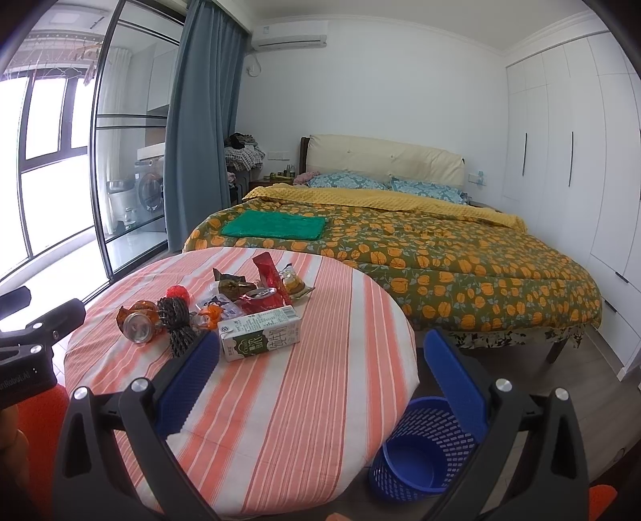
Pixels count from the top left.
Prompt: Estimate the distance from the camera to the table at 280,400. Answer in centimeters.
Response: I'd estimate 26.9 cm.

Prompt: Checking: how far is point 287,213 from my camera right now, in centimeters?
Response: Its depth is about 110.0 cm.

